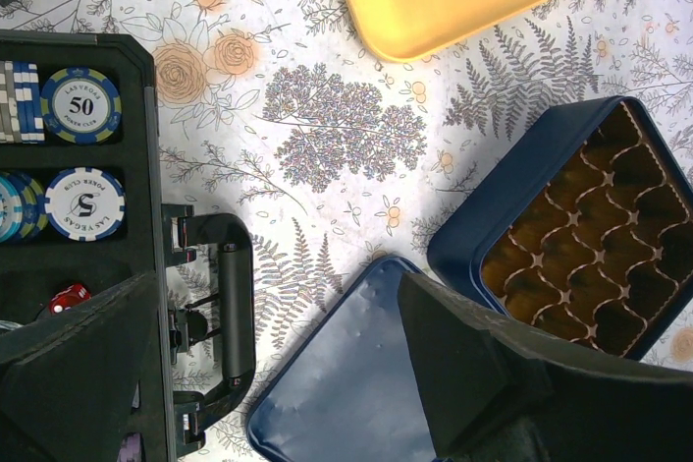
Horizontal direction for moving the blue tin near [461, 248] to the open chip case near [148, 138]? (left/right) left
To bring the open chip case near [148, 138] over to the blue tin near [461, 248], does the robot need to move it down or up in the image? down
